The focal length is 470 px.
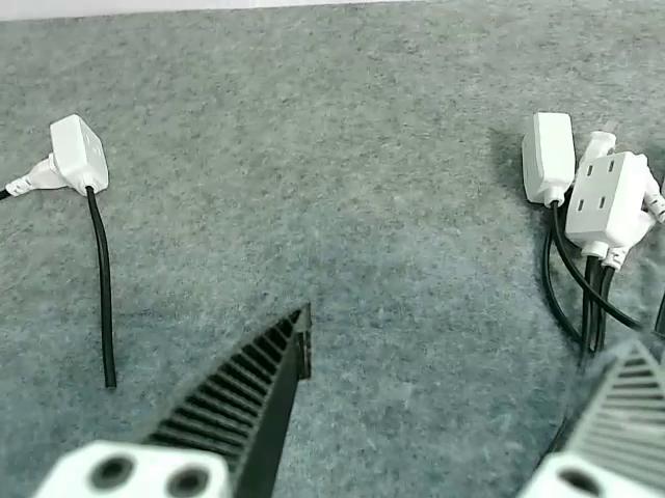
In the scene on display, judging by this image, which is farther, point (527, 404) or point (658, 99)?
point (658, 99)

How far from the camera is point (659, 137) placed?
29.5cm

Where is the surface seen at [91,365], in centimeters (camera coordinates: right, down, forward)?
(-12.3, 6.0, 24.2)

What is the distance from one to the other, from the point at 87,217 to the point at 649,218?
0.324 m

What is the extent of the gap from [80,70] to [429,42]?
275mm

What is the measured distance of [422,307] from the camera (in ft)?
0.804

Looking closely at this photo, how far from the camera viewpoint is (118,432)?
0.223m

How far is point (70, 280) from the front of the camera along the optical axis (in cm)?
27.0

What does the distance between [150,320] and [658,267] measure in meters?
0.271

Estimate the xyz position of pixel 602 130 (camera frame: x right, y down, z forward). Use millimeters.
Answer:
(173, -76, 301)

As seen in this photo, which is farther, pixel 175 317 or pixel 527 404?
pixel 175 317

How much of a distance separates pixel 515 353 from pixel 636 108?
7.81 inches

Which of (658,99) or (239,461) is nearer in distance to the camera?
(239,461)

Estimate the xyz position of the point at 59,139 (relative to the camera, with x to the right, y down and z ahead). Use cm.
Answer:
(-16.9, -6.9, 29.3)

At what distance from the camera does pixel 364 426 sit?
0.216m

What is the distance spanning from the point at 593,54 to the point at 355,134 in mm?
186

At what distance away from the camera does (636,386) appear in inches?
3.88

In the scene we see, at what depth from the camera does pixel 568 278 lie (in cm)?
24.8

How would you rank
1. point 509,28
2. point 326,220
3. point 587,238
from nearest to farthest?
1. point 587,238
2. point 326,220
3. point 509,28

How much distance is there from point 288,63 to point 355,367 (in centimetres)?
24.2

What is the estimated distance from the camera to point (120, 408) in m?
0.229

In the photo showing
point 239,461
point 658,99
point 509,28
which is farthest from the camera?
point 509,28

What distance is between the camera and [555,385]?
8.65 inches
